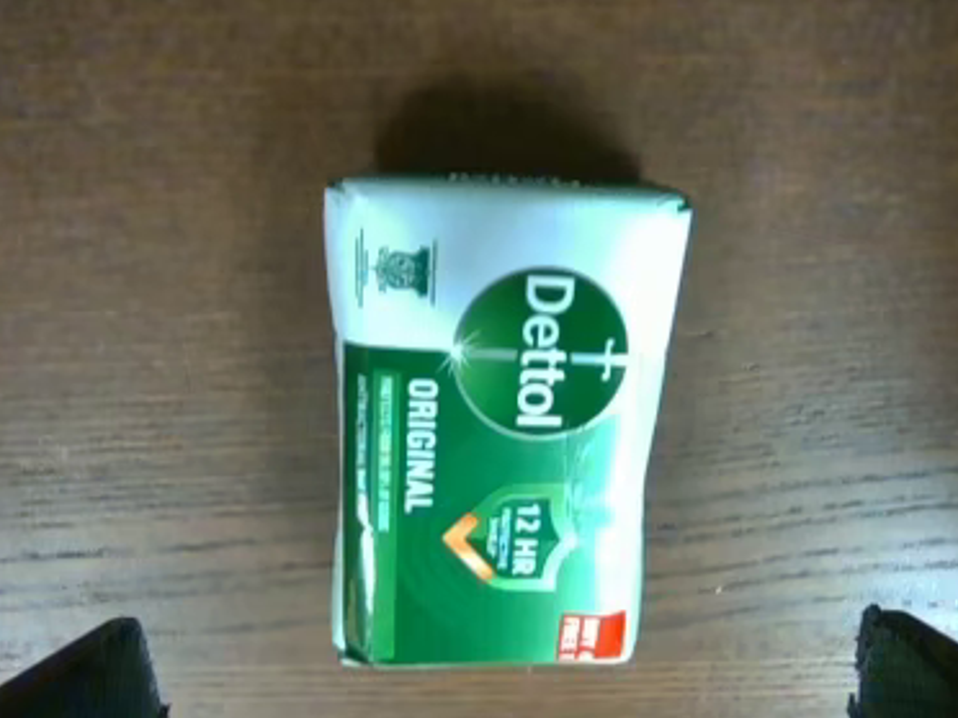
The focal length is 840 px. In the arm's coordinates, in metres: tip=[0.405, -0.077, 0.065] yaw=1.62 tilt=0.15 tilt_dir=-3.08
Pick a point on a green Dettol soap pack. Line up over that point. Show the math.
Green Dettol soap pack: at (503, 276)
Where the gripper would land: (510, 487)
Offset right in the picture ≈ -0.001 m
Offset up in the picture ≈ 0.035 m
Picture right, in the arm's axes = (cos(yaw), sin(yaw)) = (cos(1.62), sin(1.62)) = (-0.049, 0.999)
Picture up, in the arm's axes = (-sin(yaw), cos(yaw)) = (-0.999, -0.049)
Move = offset right × picture right + offset up × picture up = -0.001 × (-0.049, 0.999) + 0.035 × (-0.999, -0.049) = (-0.035, -0.003) m
Target = tip + move = (0.405, -0.077) + (-0.035, -0.003) = (0.370, -0.080) m
Distance to move = √((-0.035)² + (-0.003)²) = 0.035 m
Lined up to begin with (within 0.02 m)? 0.035 ≥ 0.02, so no
